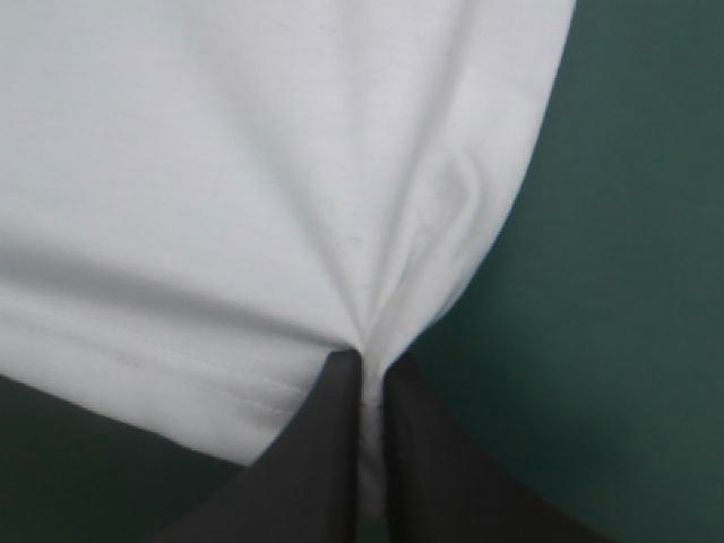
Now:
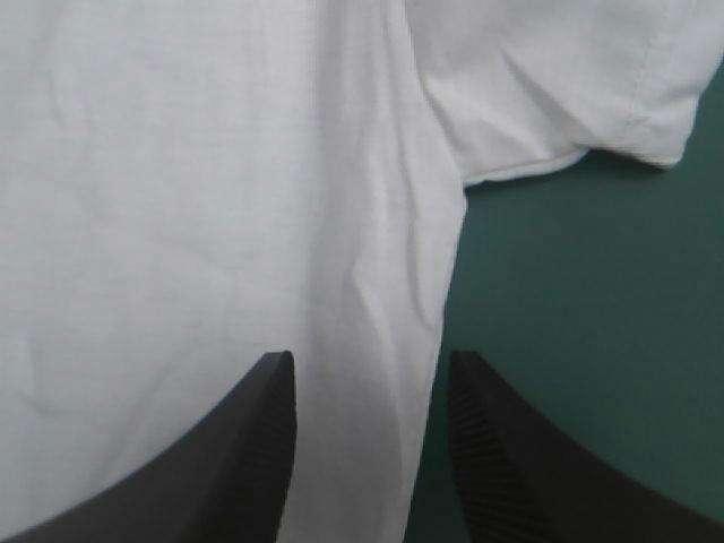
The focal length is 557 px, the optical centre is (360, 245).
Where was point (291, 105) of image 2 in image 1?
out of view
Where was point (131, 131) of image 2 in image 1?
out of view
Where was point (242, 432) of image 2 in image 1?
on the gripper
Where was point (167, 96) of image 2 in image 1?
out of view
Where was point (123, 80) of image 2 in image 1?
out of view
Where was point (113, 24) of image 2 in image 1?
out of view
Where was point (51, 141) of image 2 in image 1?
out of view
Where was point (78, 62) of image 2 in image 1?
out of view
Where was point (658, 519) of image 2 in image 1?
on the gripper
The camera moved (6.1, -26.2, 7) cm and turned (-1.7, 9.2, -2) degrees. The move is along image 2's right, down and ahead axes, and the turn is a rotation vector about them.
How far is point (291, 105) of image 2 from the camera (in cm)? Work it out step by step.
Same point in image 1: out of view, so can't triangulate
Depth ≈ 17.2 cm
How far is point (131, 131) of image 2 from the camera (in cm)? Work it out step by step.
Same point in image 1: out of view, so can't triangulate
Depth ≈ 17.0 cm
